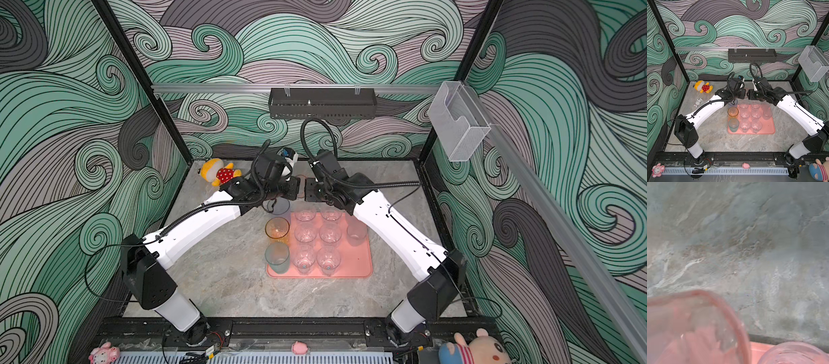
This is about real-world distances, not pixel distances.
Query: how far between point (695,230) and point (700,194)
Reply in plain English.
Result: I get 6.7 centimeters.
Query: how far between point (814,237) and point (821,202)
Reply in plain English.
Result: I get 5.6 centimeters.
Query: how far between point (811,253) and point (797,340)
Reply in plain English.
Result: I get 12.4 centimeters.
Query: Please tell me whether point (797,340) or point (700,194) is farther from the camera. Reply in plain English.
Result: Point (700,194), by depth.
Query: How far into the scene is point (695,230), counting from the camera? Reply in plain English.
Result: Roughly 44.0 centimeters.
Query: For this image, determine the depth of point (821,202). Reply in plain English.
Result: 44.1 centimeters.
Query: Tell me the distance from the viewpoint to point (811,253). Reply in plain English.
Result: Its depth is about 41.2 centimeters.
Query: What's the z-distance of point (748,242) from the camera? Reply in plain English.
Result: Approximately 42.5 centimeters.
